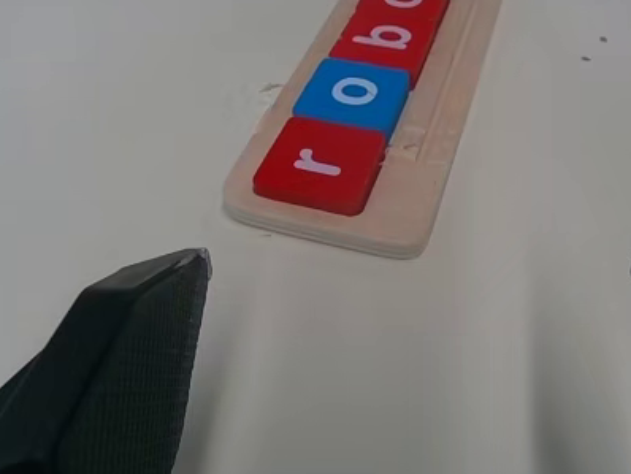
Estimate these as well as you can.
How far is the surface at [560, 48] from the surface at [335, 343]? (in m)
0.154 m
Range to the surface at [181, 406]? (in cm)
9.2 cm
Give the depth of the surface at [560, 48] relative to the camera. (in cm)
23.6 cm
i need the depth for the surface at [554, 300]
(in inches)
6.6 in
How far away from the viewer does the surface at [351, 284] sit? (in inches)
6.9 in
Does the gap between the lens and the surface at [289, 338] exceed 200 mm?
No
